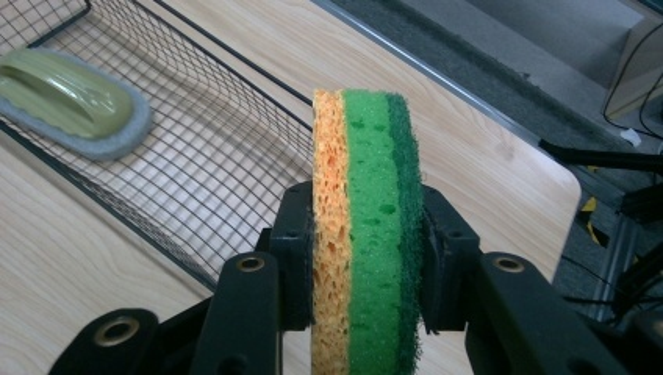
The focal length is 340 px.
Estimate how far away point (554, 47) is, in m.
1.338
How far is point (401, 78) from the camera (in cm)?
41.3
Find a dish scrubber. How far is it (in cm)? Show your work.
Pixel: (64, 100)
Edge pixels: (52, 139), (89, 64)
Apparent size = sqrt((89 - 52)^2 + (139 - 64)^2) = 84 px
True size: about 7.7 cm
Distance = focal length * true size / apparent size = 340 * 7.7 / 84 = 31.2 cm
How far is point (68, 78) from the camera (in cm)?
29.2
